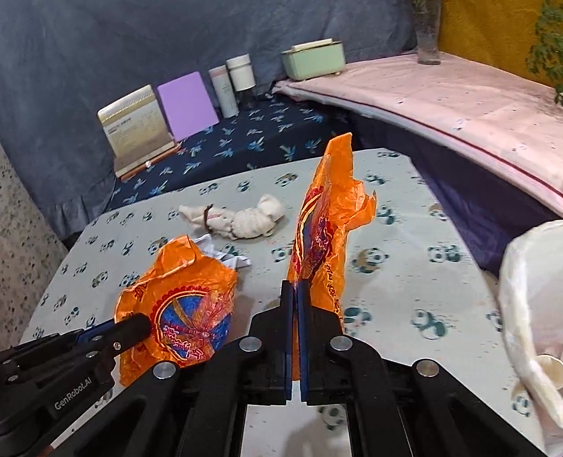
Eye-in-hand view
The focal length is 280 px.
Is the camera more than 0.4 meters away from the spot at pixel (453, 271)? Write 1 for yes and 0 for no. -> 0
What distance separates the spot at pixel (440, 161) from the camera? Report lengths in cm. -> In camera coordinates, the spot at pixel (440, 161) has a depth of 55.6 centimeters.
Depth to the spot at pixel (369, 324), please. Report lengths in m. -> In this image, the depth of the spot at pixel (369, 324) is roughly 0.209 meters.
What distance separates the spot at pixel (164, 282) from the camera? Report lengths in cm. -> Relative to the camera, the spot at pixel (164, 282) sits at a depth of 18.8 centimeters.
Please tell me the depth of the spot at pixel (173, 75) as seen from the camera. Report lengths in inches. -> Measured from the camera, the spot at pixel (173, 75) is 31.6 inches away.
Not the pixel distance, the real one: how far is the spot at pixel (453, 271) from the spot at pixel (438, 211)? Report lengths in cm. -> A string stretched from the spot at pixel (453, 271) to the spot at pixel (438, 211) would measure 9.2 centimeters.
